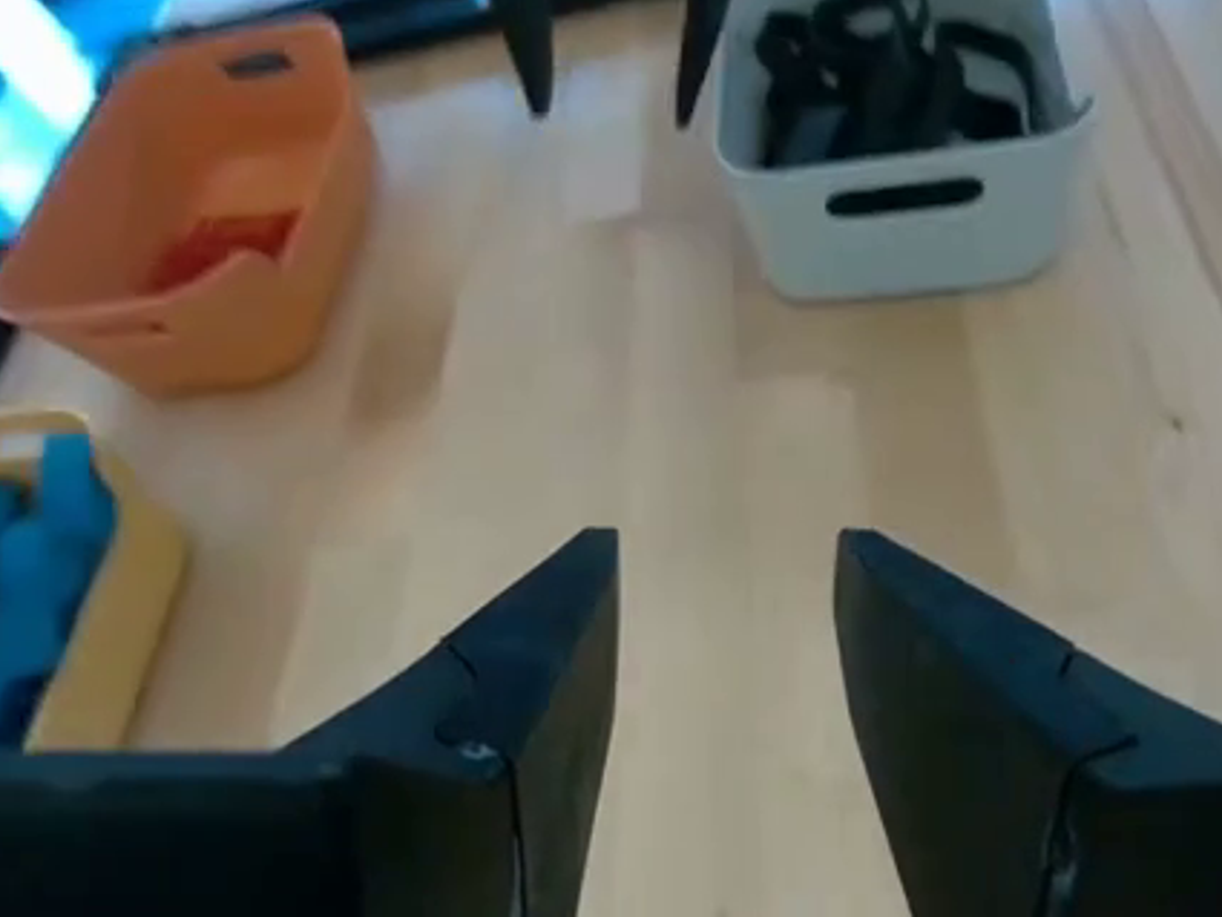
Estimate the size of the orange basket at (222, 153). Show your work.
Actual span: about 22.0 cm
Edge pixels: (120, 378), (305, 17)
Apparent span = sqrt((305 - 120)^2 + (378 - 17)^2) = 406 px
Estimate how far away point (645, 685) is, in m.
0.329
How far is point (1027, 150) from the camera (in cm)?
32.0
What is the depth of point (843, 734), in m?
0.303
